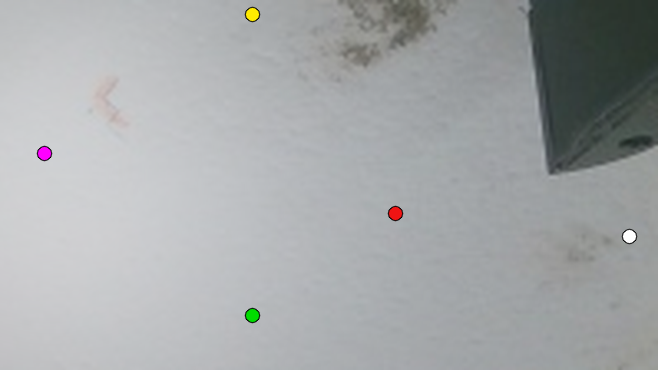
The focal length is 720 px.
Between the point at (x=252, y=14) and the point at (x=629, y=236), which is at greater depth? point at (x=629, y=236)
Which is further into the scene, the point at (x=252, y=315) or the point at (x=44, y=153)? point at (x=252, y=315)
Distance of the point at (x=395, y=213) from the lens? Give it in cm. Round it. 16
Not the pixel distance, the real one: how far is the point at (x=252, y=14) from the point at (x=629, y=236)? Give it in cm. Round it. 10
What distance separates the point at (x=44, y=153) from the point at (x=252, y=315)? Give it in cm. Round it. 6
